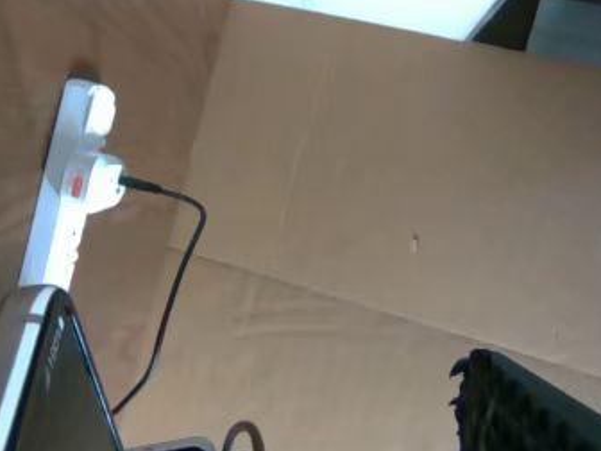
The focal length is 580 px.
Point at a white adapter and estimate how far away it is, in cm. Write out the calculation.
Pixel: (81, 190)
Edges: (41, 180), (120, 198)
Span in pixels = √((120 − 41)² + (198 − 180)²) = 81 px
Physical span ≈ 6.8 cm
Depth = focal length × physical span / span in pixels = 580 × 6.8 / 81 = 48.7 cm
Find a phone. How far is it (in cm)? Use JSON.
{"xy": [33, 444], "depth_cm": 6.8}
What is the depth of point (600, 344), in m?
0.770
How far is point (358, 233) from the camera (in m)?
0.853
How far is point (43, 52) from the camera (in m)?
0.453
